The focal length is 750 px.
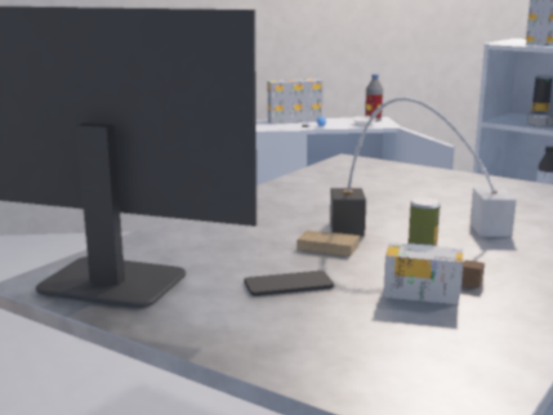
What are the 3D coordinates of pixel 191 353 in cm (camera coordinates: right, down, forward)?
(-12.1, 20.7, 105.6)

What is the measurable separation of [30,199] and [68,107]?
0.188 metres

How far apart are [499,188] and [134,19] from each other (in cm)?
84.9

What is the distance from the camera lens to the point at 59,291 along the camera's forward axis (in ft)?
4.072

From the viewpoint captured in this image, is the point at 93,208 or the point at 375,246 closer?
the point at 93,208

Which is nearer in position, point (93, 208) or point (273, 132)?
point (93, 208)

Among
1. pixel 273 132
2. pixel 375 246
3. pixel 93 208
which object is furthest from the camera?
pixel 273 132

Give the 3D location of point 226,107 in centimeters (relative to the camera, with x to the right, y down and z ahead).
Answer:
(-7.6, -15.1, 114.5)

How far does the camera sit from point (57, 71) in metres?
1.216

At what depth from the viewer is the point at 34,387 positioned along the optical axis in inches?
103.50

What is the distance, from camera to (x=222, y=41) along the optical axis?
3.668ft

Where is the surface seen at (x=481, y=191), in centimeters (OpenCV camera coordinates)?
(42.7, -3.3, 156.9)

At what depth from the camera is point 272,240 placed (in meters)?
1.517

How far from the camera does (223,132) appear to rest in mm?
1158

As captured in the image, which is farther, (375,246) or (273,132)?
(273,132)

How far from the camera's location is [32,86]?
1237 millimetres

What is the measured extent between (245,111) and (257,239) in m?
0.440

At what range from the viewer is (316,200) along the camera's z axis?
1790mm

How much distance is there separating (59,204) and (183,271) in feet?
0.793

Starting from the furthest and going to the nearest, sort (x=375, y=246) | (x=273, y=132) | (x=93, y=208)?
1. (x=273, y=132)
2. (x=375, y=246)
3. (x=93, y=208)

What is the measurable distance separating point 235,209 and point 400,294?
30.8 cm

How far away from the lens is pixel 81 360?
2.818 meters

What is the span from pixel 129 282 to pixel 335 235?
427mm
